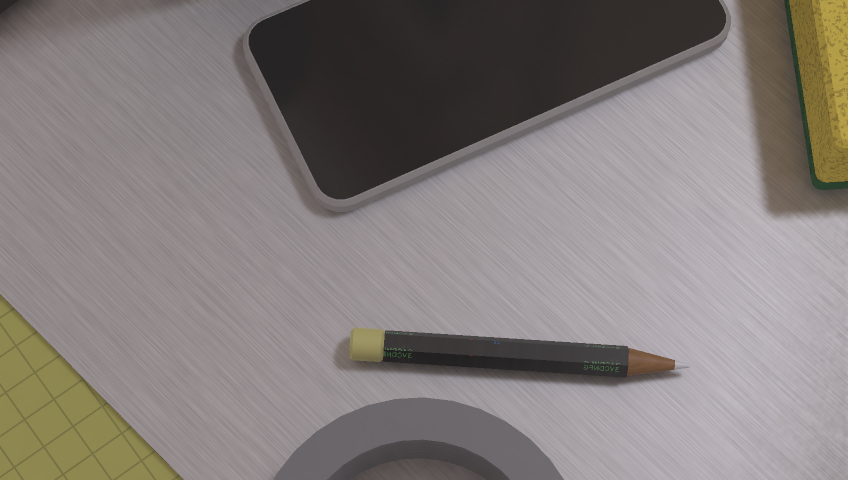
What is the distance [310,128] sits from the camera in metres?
0.674

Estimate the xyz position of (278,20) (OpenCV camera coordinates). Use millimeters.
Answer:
(-50, -75, 688)

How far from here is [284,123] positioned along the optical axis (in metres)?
0.675

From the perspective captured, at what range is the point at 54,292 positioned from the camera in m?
0.662

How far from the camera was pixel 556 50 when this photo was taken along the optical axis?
26.97 inches

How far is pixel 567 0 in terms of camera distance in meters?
0.692

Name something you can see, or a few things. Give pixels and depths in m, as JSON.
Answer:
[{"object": "phone", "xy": [451, 77], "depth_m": 0.681}]

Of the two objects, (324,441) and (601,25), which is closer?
(324,441)

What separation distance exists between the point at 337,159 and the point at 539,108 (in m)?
0.071

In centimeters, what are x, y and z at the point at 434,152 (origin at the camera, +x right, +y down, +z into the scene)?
(0.4, -2.9, 67.2)

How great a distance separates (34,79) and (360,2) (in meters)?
0.115

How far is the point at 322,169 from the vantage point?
669 mm

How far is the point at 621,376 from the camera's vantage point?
64.8 centimetres

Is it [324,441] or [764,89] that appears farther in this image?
[764,89]

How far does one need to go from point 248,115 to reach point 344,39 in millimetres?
42

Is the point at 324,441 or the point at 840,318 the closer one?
the point at 324,441

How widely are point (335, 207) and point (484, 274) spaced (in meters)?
0.054

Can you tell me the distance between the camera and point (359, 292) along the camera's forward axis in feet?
2.176
